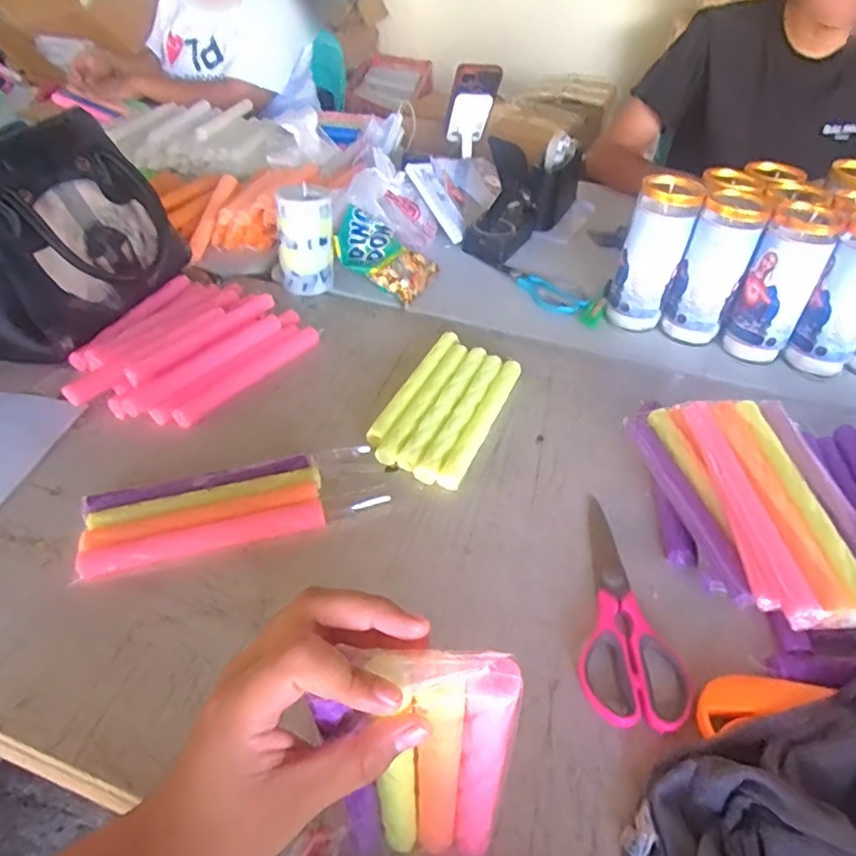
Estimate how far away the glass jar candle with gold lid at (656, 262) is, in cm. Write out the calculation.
Opposite edges: (678, 174), (623, 329)
Physical size parallel to the image plane ≈ 20.7 cm
Size in pixels = sqrt((678 - 623)^2 + (329 - 174)^2) = 164 px
Focal length ≈ 600 px
Distance from the camera = focal length * physical size / size in pixels = 600 * 20.7 / 164 = 75.7 cm
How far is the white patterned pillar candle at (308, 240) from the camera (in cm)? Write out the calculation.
Opposite edges: (302, 184), (308, 296)
Physical size parallel to the image plane ≈ 15.0 cm
Size in pixels = sqrt((308 - 302)^2 + (296 - 184)^2) = 112 px
Distance from the camera = focal length * physical size / size in pixels = 600 * 15.0 / 112 = 80.4 cm
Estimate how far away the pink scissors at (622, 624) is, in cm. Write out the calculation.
Opposite edges: (588, 496), (693, 701)
Physical size parallel to the image plane ≈ 18.4 cm
Size in pixels = sqrt((693 - 588)^2 + (701 - 496)^2) = 230 px
Distance from the camera = focal length * physical size / size in pixels = 600 * 18.4 / 230 = 48.0 cm
